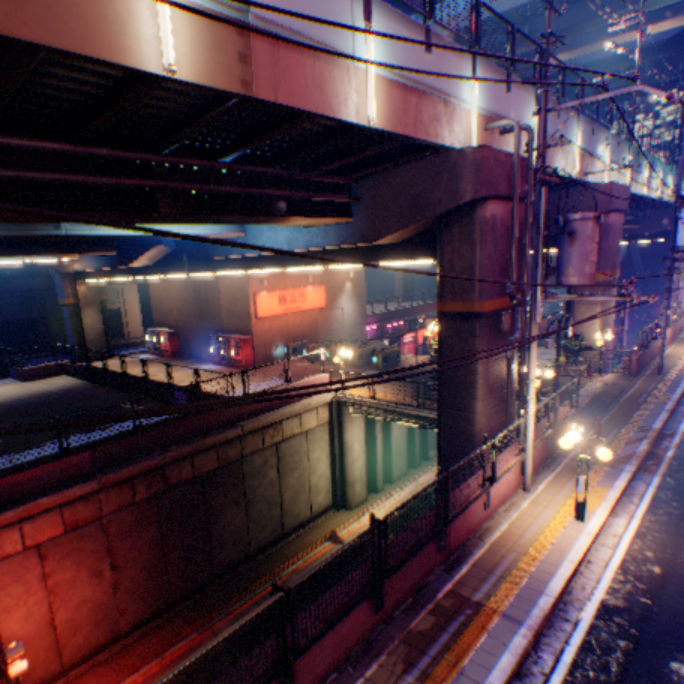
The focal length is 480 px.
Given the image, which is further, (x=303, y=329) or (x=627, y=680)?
(x=303, y=329)

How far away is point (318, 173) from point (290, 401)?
10749 mm

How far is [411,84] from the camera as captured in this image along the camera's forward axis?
12123 mm

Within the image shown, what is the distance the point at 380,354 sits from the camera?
2767 cm

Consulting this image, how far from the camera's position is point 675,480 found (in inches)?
575

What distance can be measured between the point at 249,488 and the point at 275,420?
308cm

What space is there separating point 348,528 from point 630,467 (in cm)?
1241

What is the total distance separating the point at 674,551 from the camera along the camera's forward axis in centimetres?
1123

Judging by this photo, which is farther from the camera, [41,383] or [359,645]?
[41,383]

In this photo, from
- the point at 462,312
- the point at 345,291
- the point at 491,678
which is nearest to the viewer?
the point at 491,678

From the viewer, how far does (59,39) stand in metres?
5.85

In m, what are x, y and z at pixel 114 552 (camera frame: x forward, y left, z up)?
(15.20, 7.80, -7.21)

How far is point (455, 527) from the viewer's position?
10754mm

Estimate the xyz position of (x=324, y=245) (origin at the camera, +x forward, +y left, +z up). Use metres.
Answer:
(17.08, 0.71, 3.34)

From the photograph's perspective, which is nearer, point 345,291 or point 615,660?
point 615,660

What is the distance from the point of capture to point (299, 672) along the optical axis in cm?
686

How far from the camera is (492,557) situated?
10648mm

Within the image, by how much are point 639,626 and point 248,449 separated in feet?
46.6

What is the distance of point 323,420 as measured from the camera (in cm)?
2344

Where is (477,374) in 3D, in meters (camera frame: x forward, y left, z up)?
(15.11, -4.01, -1.03)

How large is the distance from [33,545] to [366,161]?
15446 millimetres

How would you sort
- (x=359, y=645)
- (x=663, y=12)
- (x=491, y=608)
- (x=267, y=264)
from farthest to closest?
(x=663, y=12) → (x=267, y=264) → (x=491, y=608) → (x=359, y=645)

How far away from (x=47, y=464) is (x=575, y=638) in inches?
553
